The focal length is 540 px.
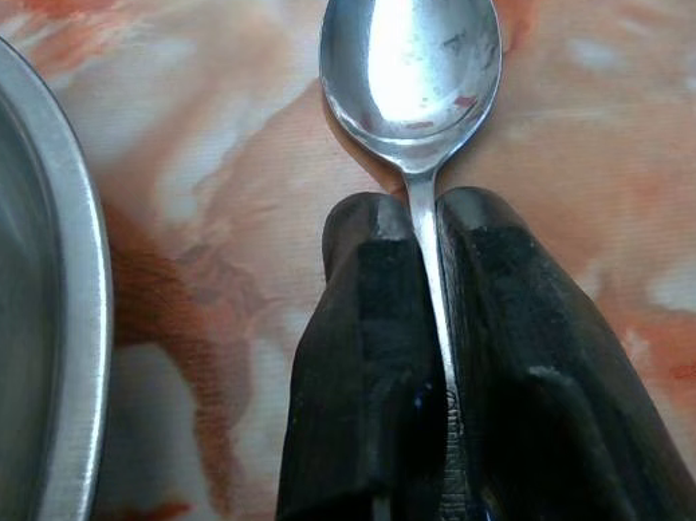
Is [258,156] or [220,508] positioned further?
[258,156]

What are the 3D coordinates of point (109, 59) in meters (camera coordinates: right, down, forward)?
(-0.061, -0.052, 0.135)

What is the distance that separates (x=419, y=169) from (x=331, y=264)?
3.7cm

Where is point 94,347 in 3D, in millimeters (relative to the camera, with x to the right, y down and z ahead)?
(-31, 10, 66)

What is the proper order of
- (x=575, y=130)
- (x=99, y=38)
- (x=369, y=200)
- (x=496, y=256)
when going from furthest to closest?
1. (x=99, y=38)
2. (x=575, y=130)
3. (x=369, y=200)
4. (x=496, y=256)

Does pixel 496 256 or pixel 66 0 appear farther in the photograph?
pixel 66 0

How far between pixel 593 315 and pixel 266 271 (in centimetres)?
6.0

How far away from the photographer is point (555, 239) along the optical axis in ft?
0.347

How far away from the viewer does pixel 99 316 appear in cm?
6.8

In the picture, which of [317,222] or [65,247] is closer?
[65,247]

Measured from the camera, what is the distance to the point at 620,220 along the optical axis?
0.106m

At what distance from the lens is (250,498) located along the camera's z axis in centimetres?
8.2

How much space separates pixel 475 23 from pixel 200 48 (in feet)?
0.228

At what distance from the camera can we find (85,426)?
0.205 ft

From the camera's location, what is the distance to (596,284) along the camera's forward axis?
10.1cm

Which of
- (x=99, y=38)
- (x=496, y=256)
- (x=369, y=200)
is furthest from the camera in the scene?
(x=99, y=38)

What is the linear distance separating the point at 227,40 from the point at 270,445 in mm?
102

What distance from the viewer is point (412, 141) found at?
116 millimetres

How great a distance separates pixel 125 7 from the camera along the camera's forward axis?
0.147 m

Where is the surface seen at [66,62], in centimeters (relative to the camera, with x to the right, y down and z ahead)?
(-7.3, -5.1, 13.7)

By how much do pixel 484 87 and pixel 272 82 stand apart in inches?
1.97

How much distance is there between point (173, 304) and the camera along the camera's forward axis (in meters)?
0.102

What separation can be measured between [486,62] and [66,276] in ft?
0.321
